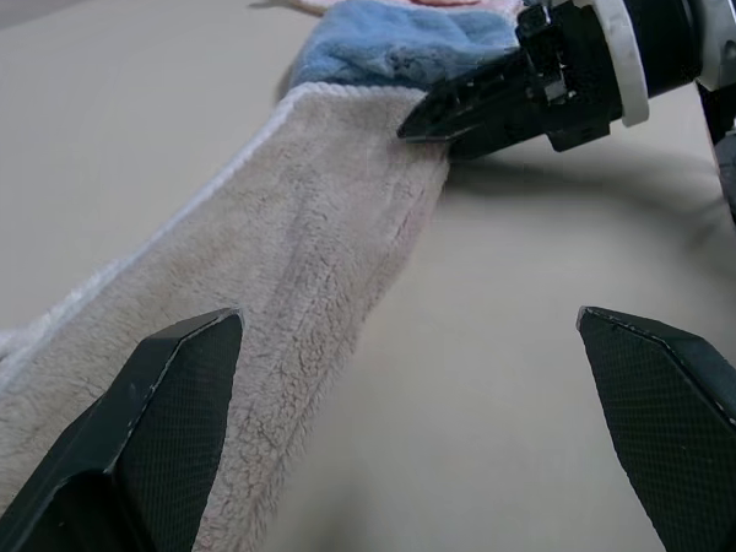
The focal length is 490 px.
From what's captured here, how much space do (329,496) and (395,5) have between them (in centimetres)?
35.5

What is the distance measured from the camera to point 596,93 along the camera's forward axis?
8.38 inches

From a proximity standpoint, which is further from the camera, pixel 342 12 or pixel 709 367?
pixel 342 12

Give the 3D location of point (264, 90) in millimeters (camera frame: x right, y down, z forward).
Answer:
(-71, -127, 331)

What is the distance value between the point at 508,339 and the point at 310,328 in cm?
7.5

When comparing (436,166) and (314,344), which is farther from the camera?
(436,166)

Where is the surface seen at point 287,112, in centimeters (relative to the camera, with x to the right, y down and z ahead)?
(-4.9, -10.0, 29.6)

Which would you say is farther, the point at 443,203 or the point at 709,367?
the point at 443,203

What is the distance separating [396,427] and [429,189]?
0.132 metres

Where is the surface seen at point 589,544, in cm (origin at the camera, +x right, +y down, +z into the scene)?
(6.1, 7.3, 13.0)

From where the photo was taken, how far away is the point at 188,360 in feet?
0.246

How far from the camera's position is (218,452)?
0.087m

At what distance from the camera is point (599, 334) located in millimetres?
93

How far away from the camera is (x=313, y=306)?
0.185 meters

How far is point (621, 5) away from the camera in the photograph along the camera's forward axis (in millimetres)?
199

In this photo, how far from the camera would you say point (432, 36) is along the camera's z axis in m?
0.323

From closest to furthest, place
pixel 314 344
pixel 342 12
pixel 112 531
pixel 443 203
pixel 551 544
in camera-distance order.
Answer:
pixel 112 531 < pixel 551 544 < pixel 314 344 < pixel 443 203 < pixel 342 12

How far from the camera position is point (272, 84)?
0.341 metres

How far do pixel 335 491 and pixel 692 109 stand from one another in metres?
0.369

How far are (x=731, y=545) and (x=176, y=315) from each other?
165 millimetres

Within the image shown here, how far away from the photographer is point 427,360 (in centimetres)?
17.2

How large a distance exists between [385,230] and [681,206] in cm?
16.2

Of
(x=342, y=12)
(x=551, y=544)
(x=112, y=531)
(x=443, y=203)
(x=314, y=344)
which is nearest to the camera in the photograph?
(x=112, y=531)
